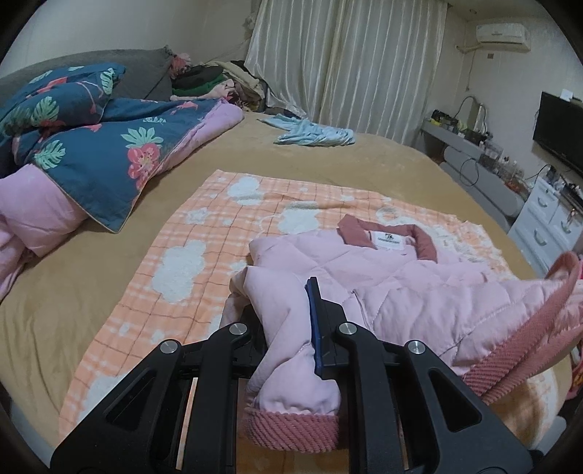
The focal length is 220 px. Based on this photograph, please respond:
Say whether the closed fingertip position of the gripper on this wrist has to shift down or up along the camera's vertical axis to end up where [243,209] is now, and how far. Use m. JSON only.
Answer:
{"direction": "up", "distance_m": 0.089}

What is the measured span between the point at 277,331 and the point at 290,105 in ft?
8.556

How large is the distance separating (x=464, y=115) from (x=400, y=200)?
8.622 ft

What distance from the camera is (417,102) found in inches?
82.34

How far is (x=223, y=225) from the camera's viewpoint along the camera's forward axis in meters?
0.461

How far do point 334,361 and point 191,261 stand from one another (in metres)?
0.362

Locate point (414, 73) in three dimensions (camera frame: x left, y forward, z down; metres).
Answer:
(-1.467, 1.867, -1.885)

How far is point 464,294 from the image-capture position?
6.27 inches

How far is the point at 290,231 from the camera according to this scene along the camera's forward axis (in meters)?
0.479

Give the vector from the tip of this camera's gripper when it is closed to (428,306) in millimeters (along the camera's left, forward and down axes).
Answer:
(-112, 20, 26)

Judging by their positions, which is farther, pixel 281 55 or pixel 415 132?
pixel 415 132

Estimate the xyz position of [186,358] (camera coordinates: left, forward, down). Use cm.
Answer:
(3.9, 6.7, 4.7)

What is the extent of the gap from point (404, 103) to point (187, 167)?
2621 mm

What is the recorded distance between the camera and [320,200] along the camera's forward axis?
59.0cm

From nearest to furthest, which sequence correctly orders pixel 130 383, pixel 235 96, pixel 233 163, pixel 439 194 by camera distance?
pixel 130 383, pixel 233 163, pixel 439 194, pixel 235 96

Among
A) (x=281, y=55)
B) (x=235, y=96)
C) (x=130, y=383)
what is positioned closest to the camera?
(x=130, y=383)

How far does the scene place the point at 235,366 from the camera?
2.63 inches

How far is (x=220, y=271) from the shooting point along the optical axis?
36.5cm

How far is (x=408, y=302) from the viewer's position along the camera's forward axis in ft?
0.505

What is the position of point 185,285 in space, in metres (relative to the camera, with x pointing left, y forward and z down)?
(0.171, 0.329, 0.086)

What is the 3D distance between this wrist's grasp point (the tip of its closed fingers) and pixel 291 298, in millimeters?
37

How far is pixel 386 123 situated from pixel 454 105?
3.609 feet

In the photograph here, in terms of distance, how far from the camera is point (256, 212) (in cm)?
51.1

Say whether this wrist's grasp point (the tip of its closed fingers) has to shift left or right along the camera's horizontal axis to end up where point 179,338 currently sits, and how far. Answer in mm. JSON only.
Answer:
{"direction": "left", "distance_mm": 150}

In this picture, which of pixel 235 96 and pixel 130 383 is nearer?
pixel 130 383

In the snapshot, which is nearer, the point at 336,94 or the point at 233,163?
the point at 233,163

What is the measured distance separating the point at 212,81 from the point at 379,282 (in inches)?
76.62
